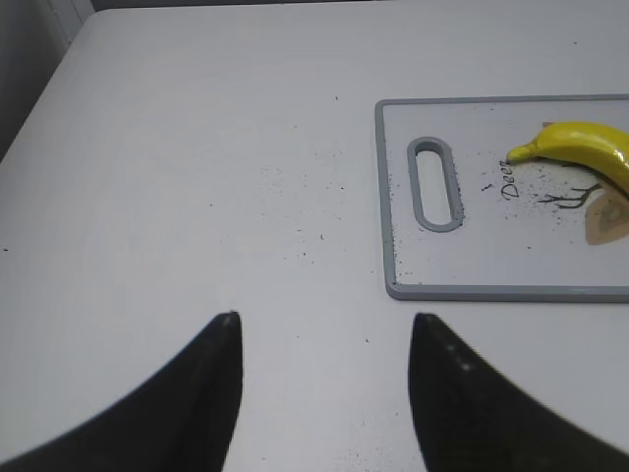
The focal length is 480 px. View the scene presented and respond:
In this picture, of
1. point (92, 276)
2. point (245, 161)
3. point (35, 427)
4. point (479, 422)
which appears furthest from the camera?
point (245, 161)

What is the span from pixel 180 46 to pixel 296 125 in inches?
8.15

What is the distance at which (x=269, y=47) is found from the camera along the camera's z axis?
0.58 m

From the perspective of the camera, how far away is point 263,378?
13.20 inches

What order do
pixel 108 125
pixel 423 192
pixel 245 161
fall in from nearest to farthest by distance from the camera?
pixel 423 192 → pixel 245 161 → pixel 108 125

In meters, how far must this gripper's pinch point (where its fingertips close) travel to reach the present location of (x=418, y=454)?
0.22

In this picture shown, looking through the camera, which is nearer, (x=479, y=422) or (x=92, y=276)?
(x=479, y=422)

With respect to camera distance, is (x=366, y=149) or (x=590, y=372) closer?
(x=590, y=372)

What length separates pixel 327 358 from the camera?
0.34m

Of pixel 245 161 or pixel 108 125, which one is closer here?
pixel 245 161

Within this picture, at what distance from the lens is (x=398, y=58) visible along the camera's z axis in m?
0.55

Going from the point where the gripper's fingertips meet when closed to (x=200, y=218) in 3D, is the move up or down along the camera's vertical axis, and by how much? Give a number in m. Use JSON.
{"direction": "up", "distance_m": 0.034}

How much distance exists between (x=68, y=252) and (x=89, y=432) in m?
0.38

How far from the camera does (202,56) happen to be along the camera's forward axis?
1.880 ft

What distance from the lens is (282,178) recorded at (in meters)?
0.45

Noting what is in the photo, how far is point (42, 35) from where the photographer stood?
627mm

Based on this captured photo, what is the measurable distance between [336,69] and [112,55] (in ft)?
0.89

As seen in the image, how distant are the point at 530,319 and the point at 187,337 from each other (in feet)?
0.82

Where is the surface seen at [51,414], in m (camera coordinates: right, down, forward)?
(-0.179, 0.130, 0.327)

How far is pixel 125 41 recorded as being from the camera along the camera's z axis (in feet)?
1.97

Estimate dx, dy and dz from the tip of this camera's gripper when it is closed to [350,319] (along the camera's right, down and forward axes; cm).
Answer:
(2.2, 4.1, 23.9)

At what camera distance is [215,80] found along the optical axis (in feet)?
1.78

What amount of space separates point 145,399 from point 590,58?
0.60 m

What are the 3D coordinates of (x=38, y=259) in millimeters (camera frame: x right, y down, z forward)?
(-233, 32, 406)

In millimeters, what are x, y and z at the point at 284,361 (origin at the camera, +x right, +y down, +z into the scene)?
(-23, 99, 342)

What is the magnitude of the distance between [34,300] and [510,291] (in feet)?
1.20

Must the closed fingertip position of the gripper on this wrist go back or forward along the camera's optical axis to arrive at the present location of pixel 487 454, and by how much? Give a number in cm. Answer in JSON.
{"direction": "back", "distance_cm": 4.9}
